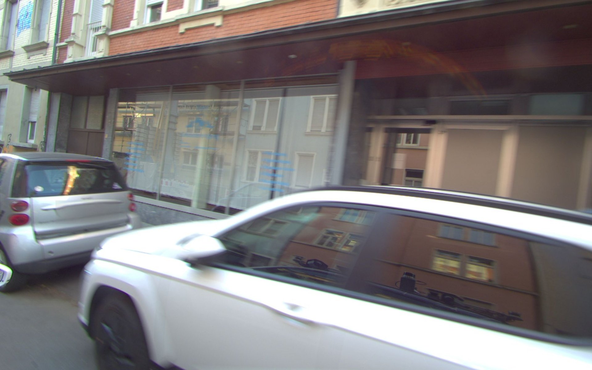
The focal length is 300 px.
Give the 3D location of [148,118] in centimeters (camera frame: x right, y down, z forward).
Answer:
(-419, -202, 854)

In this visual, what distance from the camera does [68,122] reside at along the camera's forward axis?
33.8ft

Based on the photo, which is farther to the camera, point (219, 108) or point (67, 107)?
point (67, 107)

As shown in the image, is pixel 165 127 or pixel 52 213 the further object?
pixel 165 127

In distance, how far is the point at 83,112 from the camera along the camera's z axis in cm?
1002

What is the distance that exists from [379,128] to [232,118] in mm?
3291

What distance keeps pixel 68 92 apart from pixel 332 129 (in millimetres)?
9427

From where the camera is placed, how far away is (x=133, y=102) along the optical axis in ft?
29.5

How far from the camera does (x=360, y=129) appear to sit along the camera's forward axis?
5243mm

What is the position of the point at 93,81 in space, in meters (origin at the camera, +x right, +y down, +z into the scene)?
(-5.35, -2.82, 7.99)

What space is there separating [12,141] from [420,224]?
1564 centimetres

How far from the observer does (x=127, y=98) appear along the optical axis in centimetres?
900

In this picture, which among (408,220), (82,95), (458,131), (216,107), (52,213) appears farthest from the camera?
(82,95)

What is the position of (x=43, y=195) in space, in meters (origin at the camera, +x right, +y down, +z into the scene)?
(-2.93, 0.03, 3.50)

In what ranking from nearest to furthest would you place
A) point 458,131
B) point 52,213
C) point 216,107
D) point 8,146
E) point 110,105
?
point 52,213, point 458,131, point 216,107, point 110,105, point 8,146

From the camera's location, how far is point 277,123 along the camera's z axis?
6466mm

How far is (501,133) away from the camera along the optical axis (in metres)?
5.34

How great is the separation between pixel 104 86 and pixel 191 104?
274cm

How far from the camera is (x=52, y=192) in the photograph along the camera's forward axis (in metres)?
3.56

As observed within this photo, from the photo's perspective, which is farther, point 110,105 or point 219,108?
point 110,105

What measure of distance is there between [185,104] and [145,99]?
1710 millimetres

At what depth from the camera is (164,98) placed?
8.34 metres

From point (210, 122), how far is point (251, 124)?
1010 mm
